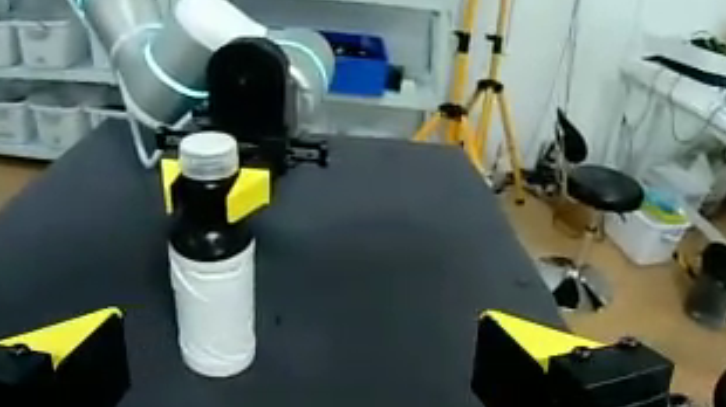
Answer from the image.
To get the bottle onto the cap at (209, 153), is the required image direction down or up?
up
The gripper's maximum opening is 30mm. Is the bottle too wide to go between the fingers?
Yes.
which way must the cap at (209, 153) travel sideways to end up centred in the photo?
right
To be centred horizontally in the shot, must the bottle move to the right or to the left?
right
